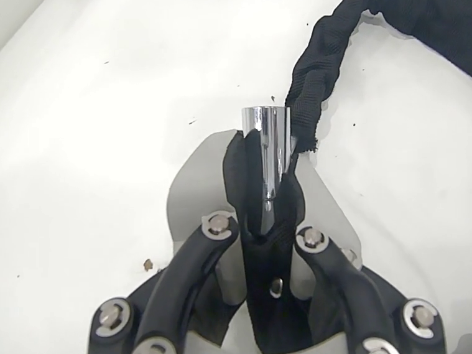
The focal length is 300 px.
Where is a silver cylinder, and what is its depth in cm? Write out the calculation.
Pixel: (270, 122)
Endpoints: (265, 106), (272, 226)
Size in pixels = sqrt((272 - 265)^2 + (226 - 106)^2) = 120 px
Physical size ≈ 4.7 cm
Distance from the camera = focal length * physical size / size in pixels = 300 * 4.7 / 120 = 11.8 cm
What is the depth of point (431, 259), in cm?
12.7
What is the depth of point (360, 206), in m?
0.14
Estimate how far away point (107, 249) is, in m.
0.14
